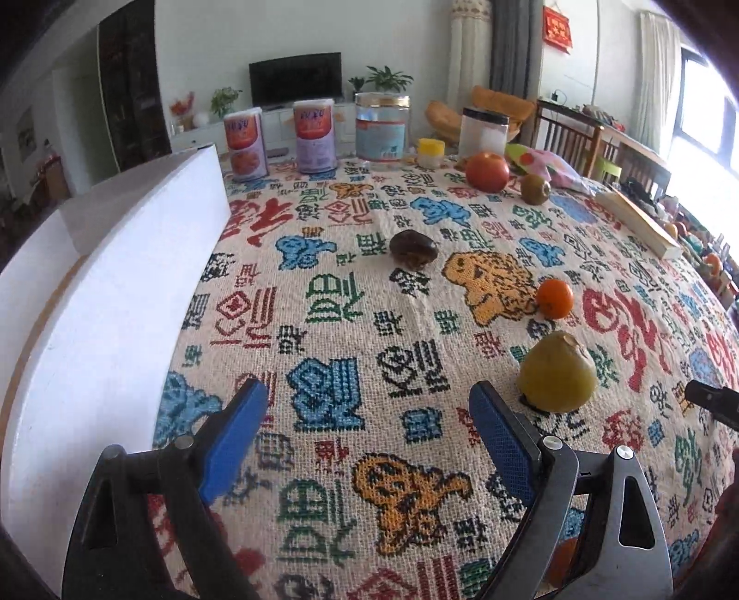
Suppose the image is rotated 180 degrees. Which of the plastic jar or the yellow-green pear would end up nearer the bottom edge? the plastic jar
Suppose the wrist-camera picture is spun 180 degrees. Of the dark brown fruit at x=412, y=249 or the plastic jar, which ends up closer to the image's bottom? the plastic jar
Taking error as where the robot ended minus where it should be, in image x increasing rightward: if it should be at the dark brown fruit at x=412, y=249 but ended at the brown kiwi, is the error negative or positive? positive
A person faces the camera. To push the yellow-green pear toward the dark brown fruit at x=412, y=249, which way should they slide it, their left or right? right
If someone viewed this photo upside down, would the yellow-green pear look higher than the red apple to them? yes
